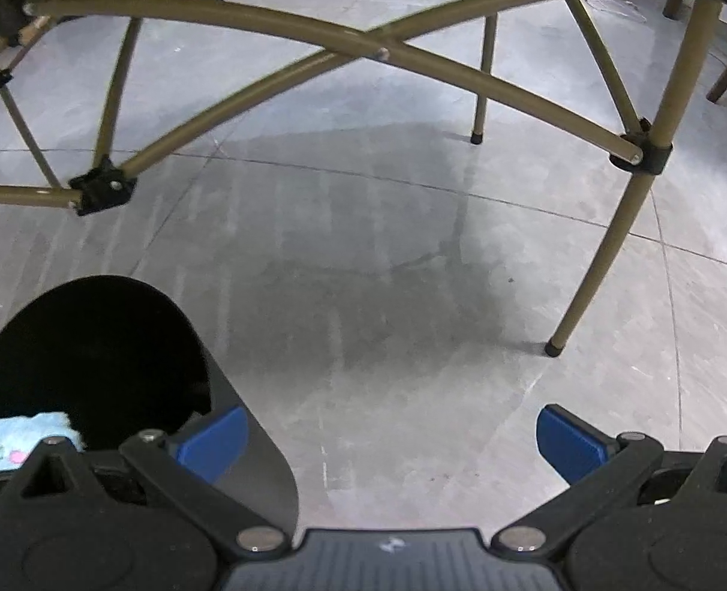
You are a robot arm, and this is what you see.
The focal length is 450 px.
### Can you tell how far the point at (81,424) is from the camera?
The estimated depth of the point at (81,424) from the camera is 33.5 cm.

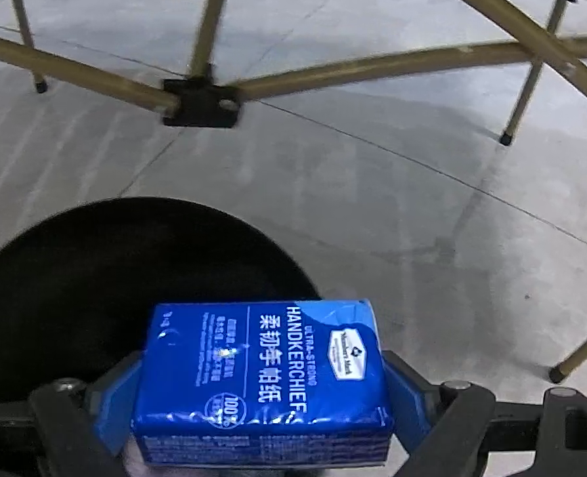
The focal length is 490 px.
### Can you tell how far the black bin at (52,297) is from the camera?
The estimated depth of the black bin at (52,297) from the camera is 29.4 cm.

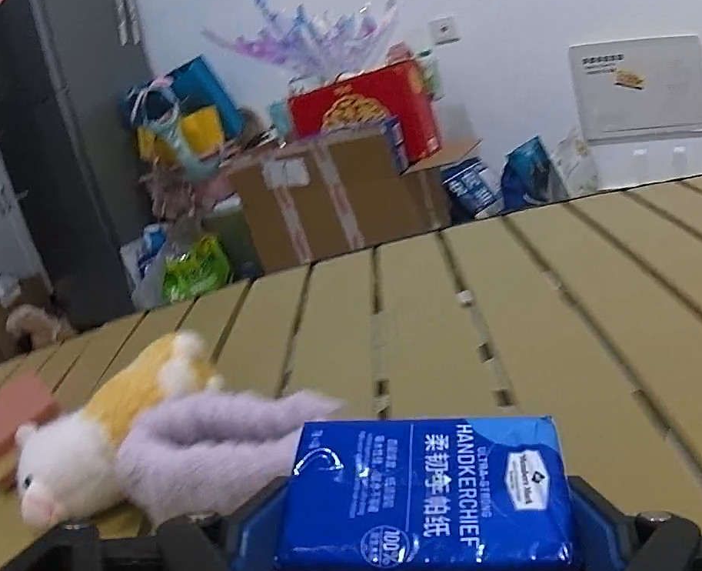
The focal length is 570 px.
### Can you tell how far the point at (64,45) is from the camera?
The estimated depth of the point at (64,45) from the camera is 182.5 cm.

